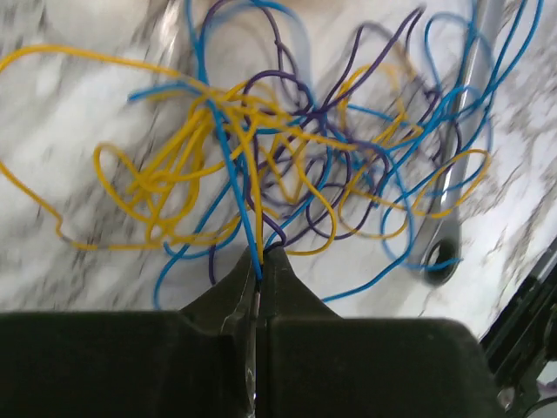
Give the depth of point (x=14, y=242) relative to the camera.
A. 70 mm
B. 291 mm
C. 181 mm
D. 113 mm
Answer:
D
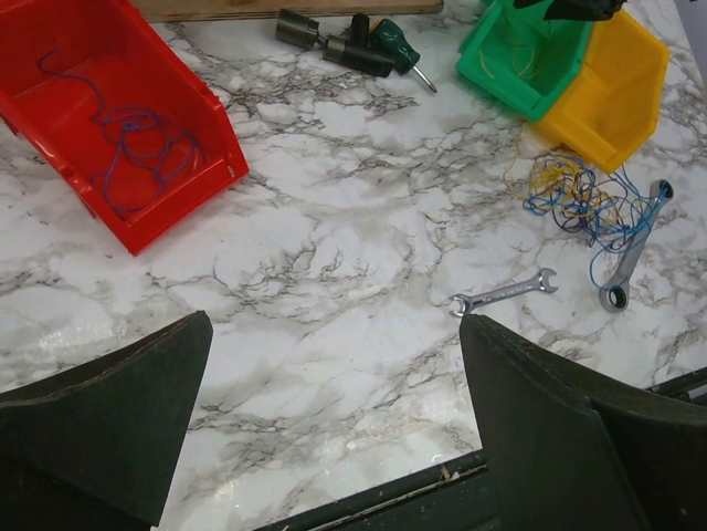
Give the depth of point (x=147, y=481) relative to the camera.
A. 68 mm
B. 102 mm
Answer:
B
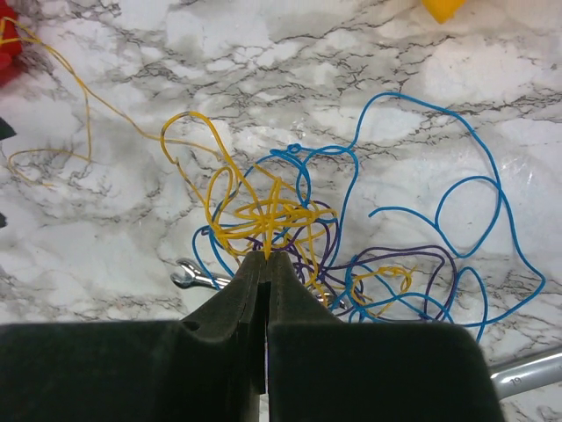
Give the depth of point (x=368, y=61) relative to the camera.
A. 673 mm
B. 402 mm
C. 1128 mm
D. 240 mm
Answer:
D
